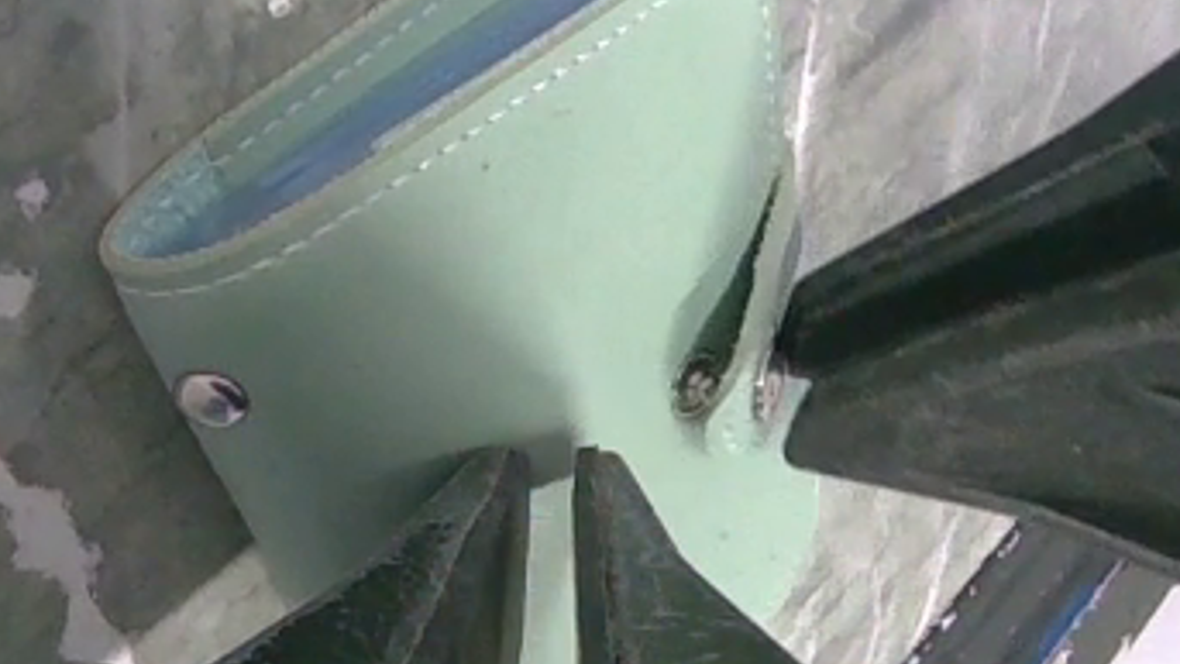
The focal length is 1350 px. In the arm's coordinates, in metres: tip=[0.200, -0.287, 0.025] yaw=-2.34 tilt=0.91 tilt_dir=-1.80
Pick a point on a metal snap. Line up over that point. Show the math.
Metal snap: pixel (211, 397)
Where the gripper would land: (559, 465)
Offset right in the picture ≈ -0.038 m
Offset up in the picture ≈ 0.022 m
Picture right, in the arm's axes = (cos(yaw), sin(yaw)) = (cos(-2.34), sin(-2.34)) = (-0.696, -0.718)
Picture up, in the arm's axes = (-sin(yaw), cos(yaw)) = (0.718, -0.696)
Move = offset right × picture right + offset up × picture up = -0.038 × (-0.696, -0.718) + 0.022 × (0.718, -0.696) = (0.042, 0.012) m
Goal = tip + move = (0.200, -0.287) + (0.042, 0.012) = (0.242, -0.275) m
Length of the move = √(0.042² + 0.012²) = 0.044 m
Lined up before moving (within 0.02 m)? 0.044 ≥ 0.02, so no
